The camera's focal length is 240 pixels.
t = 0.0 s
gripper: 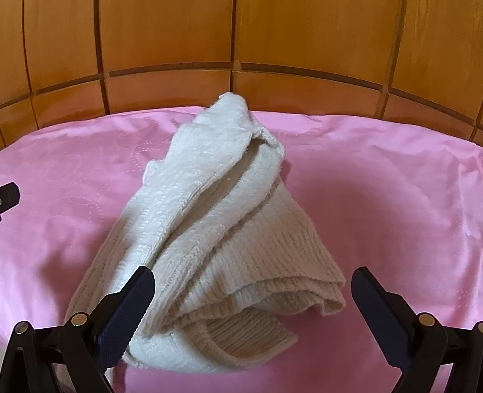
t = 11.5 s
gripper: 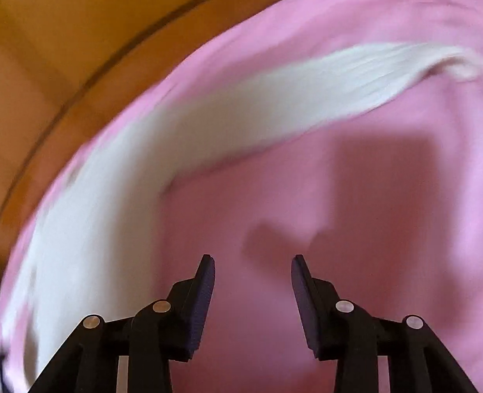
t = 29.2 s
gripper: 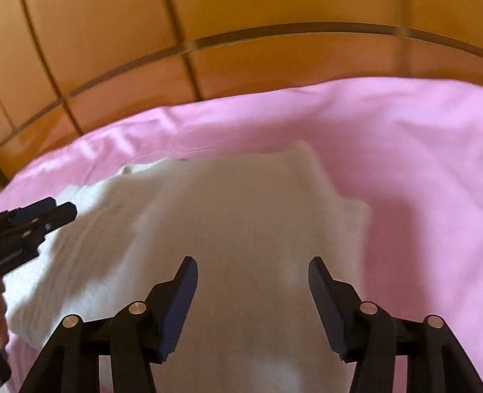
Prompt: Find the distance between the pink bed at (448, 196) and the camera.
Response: Approx. 0.192 m

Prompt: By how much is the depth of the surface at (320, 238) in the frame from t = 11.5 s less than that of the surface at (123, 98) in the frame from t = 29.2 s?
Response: 0.324 m

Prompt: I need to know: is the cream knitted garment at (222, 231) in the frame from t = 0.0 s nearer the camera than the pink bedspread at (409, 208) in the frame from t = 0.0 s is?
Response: Yes

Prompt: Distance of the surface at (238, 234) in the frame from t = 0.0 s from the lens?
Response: Approx. 0.232 m

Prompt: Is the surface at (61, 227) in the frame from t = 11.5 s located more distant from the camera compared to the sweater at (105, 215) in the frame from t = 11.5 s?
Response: Yes

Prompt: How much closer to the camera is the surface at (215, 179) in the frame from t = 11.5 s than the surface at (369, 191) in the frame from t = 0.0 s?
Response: 0.145 m

